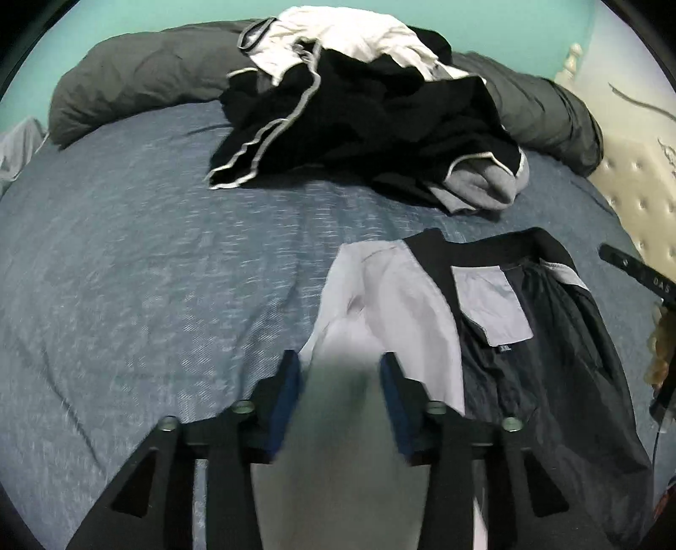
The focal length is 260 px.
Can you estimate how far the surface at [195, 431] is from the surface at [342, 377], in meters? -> approx. 0.098 meters
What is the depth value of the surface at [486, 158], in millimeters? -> approx. 265 millimeters
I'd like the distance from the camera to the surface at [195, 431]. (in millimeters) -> approx. 62 millimeters
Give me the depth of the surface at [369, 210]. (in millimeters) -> approx. 268 millimeters
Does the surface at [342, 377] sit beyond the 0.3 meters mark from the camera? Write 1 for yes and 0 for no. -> 0
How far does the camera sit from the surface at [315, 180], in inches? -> approx. 11.0 inches
